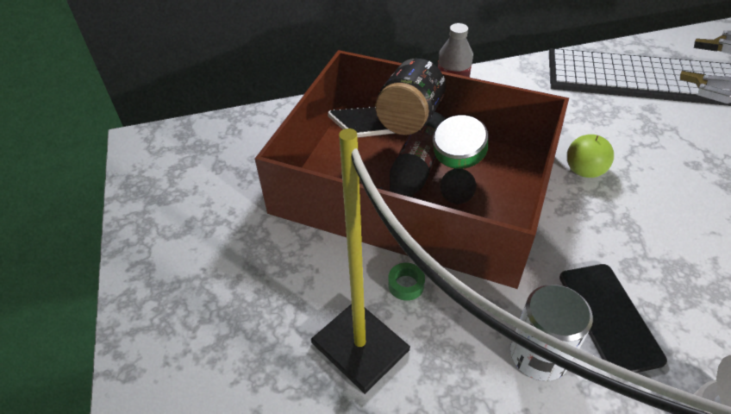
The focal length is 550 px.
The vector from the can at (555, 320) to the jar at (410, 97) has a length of 37.5 centimeters.
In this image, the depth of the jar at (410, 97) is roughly 80.5 centimeters.
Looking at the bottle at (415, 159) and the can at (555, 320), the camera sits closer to the can.
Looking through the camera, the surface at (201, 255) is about 82.4 centimeters away.
